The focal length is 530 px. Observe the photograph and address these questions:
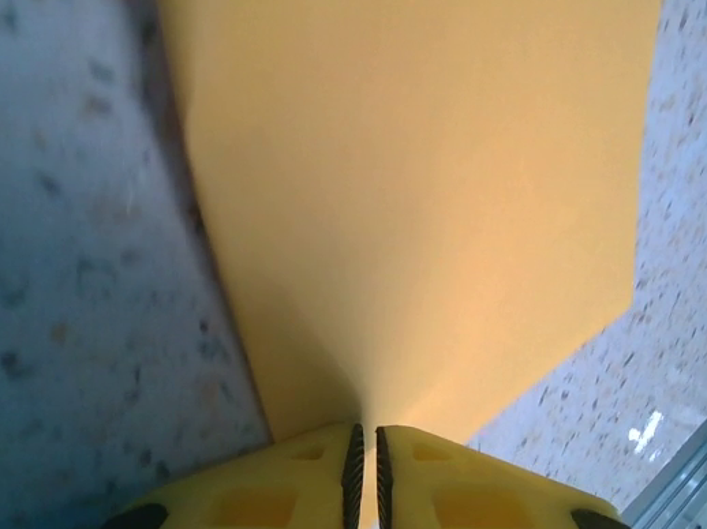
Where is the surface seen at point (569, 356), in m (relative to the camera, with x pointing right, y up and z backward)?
(0.055, -0.023, -0.134)

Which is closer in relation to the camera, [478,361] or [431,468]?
[431,468]

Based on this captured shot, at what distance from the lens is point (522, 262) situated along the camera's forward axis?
0.104 m

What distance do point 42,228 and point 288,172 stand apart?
2.7cm

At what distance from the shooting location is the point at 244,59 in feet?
0.187

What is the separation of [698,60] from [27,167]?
134mm

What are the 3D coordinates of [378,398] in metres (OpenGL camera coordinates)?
(0.004, -0.023, -0.093)

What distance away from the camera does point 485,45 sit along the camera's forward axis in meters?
0.077

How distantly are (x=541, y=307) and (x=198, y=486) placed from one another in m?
0.079

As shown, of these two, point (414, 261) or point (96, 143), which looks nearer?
point (96, 143)

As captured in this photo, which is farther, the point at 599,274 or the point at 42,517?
the point at 599,274

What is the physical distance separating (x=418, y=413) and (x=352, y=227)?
0.147 ft

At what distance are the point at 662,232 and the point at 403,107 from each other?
10.3 centimetres

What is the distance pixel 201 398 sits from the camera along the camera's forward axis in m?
0.071

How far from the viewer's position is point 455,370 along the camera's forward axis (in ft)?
0.340

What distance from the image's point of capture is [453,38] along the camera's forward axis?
7.3 cm

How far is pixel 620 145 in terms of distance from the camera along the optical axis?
0.111 m

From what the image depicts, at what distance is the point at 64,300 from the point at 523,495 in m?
0.058

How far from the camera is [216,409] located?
7.3 centimetres

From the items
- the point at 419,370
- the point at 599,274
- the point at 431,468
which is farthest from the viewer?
the point at 599,274

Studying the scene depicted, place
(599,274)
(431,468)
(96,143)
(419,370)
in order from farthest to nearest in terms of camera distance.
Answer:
1. (599,274)
2. (419,370)
3. (431,468)
4. (96,143)

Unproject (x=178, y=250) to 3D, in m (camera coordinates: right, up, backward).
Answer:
(-0.020, 0.002, -0.061)

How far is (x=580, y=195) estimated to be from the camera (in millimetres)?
108
